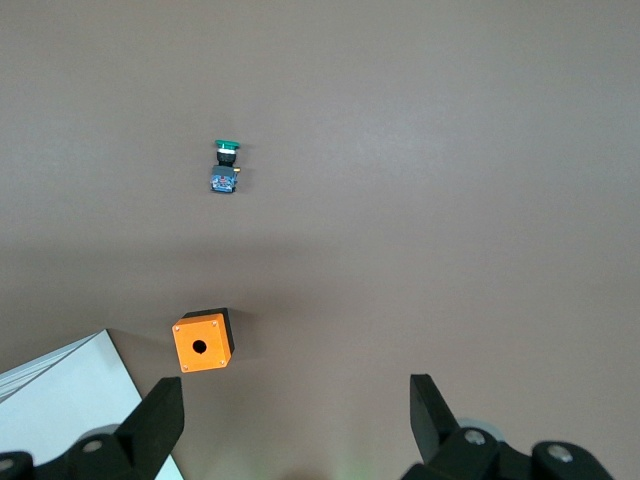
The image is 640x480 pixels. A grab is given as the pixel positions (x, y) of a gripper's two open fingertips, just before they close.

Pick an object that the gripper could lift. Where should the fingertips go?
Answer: [[210, 164], [247, 170]]

